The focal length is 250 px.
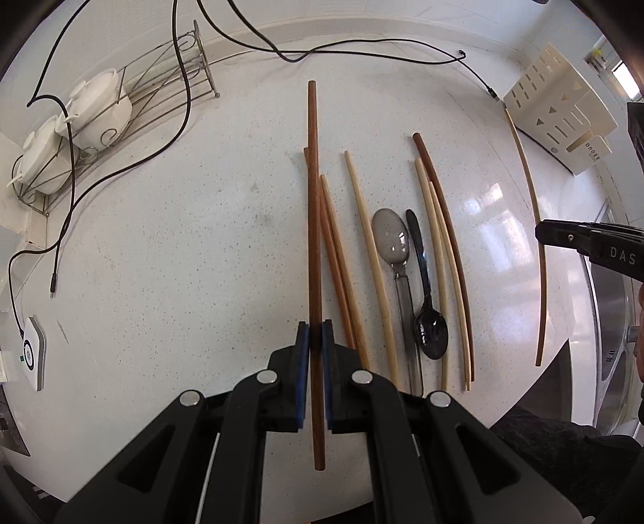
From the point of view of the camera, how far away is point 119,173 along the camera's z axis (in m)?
0.194

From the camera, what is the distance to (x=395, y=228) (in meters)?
0.200

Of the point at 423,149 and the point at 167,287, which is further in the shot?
the point at 423,149

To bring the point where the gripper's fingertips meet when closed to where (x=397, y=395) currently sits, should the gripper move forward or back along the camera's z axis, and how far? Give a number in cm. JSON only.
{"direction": "back", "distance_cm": 6.3}

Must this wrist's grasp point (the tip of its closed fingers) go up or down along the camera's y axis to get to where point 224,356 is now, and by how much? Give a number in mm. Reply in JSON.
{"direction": "down", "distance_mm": 33}

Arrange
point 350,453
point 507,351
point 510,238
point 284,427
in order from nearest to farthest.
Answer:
point 284,427, point 350,453, point 507,351, point 510,238

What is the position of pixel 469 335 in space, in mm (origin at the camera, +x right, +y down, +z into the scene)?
(136, 59, 189)

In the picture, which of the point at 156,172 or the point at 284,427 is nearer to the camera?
the point at 284,427

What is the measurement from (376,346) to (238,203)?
16.4 centimetres

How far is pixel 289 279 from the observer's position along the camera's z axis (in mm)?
191

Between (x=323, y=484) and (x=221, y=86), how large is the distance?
1.446 ft

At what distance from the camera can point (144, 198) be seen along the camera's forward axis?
0.643 feet

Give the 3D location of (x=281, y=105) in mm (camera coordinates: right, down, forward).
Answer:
(-40, -177, 221)

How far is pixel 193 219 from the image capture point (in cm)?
19.5

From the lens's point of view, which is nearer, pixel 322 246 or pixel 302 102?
pixel 322 246

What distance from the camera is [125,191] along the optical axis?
19.6cm

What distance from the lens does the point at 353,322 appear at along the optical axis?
0.183 meters

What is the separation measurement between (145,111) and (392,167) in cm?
31.4

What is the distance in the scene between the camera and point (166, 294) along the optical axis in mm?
183

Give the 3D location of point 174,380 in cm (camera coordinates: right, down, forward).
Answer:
(-12.2, 9.3, 17.0)

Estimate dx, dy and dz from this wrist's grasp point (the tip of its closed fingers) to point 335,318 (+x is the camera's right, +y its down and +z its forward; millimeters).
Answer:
(13, 2, 56)

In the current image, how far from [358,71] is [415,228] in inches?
8.81

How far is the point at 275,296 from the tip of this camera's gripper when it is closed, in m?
0.067

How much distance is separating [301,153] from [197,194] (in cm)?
10.3

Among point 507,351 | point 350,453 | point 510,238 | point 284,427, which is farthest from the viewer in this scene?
point 510,238

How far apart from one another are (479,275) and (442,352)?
8.6 cm

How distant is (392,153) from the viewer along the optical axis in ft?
0.710
